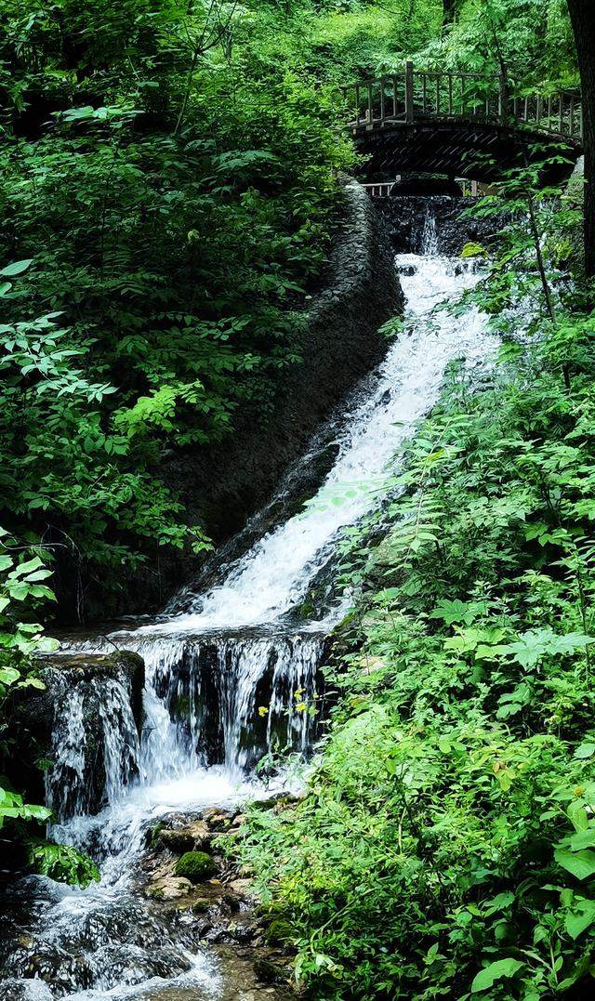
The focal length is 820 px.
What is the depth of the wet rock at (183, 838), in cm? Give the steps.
Edge pixels: (155, 842), (211, 835)
Actual size ≈ 36.7 cm
Size in pixels = √((211 − 155)² + (842 − 835)²) = 56 px
Depth = focal length × actual size ÷ size in pixels = 820 × 36.7 ÷ 56 = 537.4 cm
